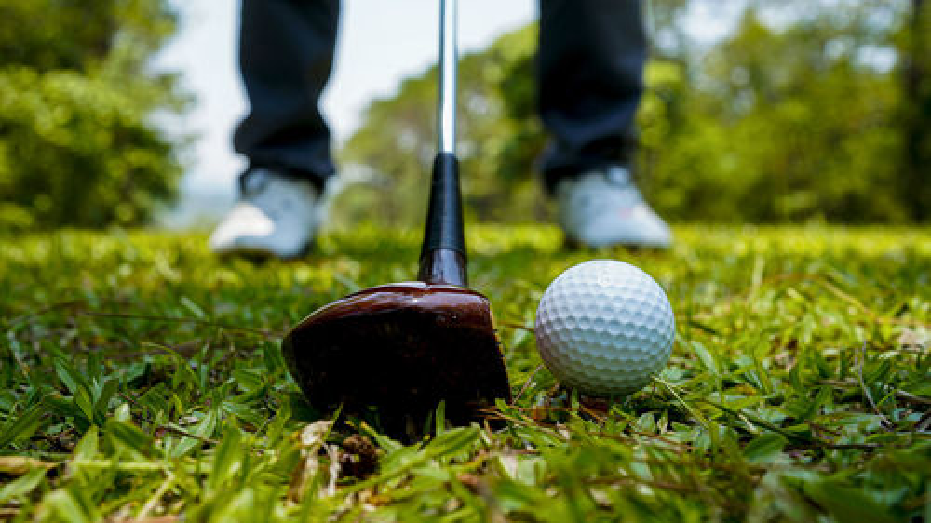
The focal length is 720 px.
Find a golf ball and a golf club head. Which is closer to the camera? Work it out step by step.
Golf ball: pixel (604, 328), depth: about 23.4 cm
Golf club head: pixel (401, 354), depth: about 20.2 cm
Comparison: 20.2 < 23.4
Answer: golf club head
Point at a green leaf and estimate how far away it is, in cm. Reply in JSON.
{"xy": [226, 456], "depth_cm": 18.7}
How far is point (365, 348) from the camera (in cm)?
20.2
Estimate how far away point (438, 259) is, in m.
0.268
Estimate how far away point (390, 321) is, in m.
0.198
